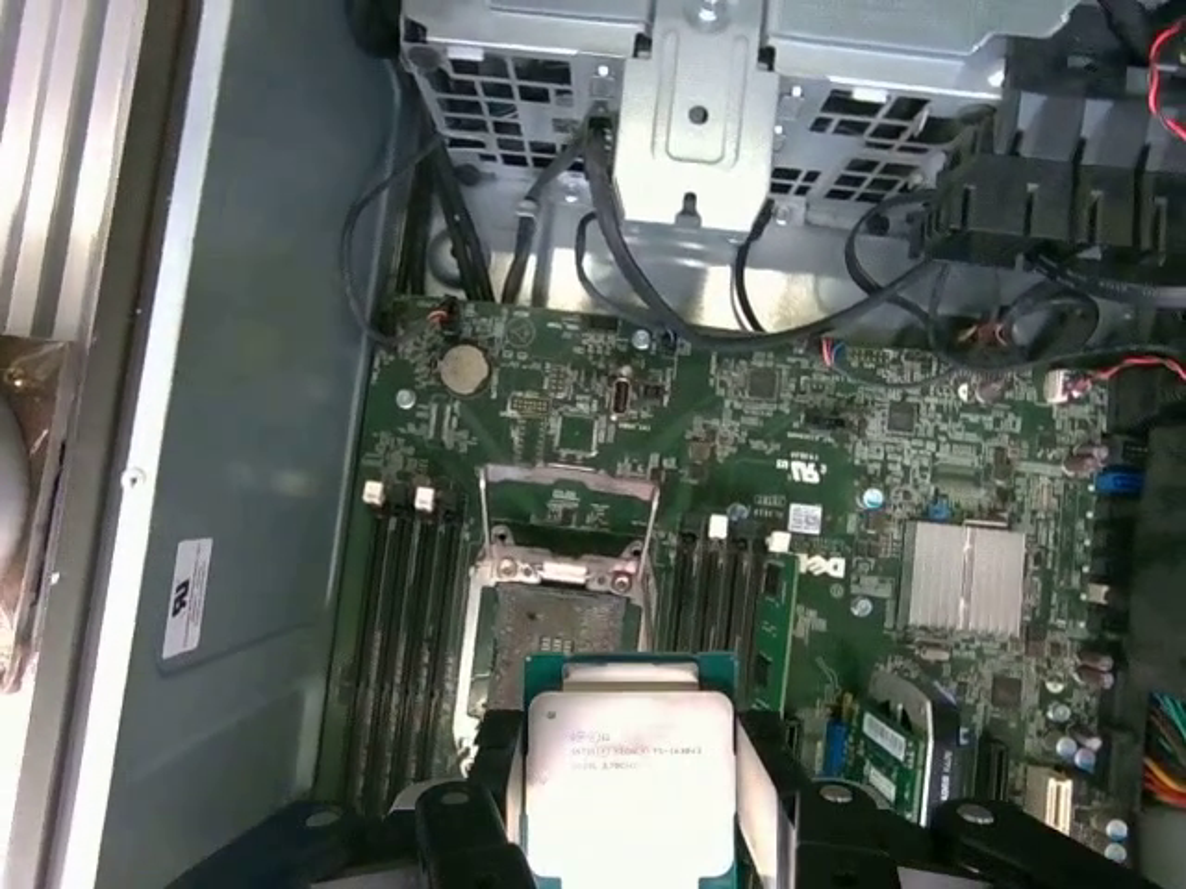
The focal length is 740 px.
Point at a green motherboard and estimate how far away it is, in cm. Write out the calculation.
Location: (825, 526)
Edge pixels: (344, 549), (1084, 620)
Size in the image = sqrt((1084 - 344)^2 + (620 - 549)^2) = 743 px
True size: about 30.2 cm
Distance = focal length * true size / size in the image = 740 * 30.2 / 743 = 30.1 cm
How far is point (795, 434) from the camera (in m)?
0.30
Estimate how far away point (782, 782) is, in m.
0.12
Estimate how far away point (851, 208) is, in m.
0.32
